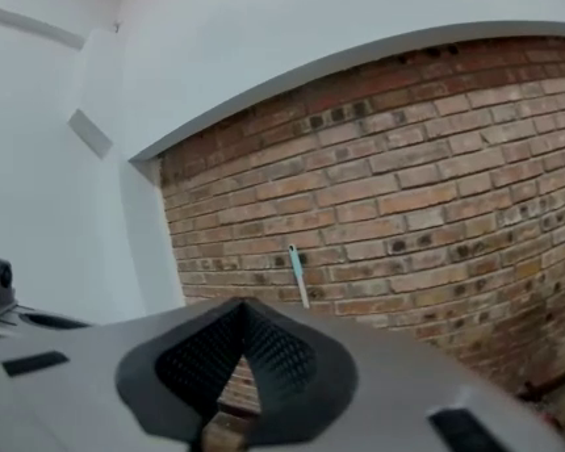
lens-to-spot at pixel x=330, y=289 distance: 630 mm
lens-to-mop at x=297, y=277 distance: 612 mm
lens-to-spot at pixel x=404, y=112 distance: 485 mm
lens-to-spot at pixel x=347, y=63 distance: 433 mm
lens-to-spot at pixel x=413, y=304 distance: 557 mm
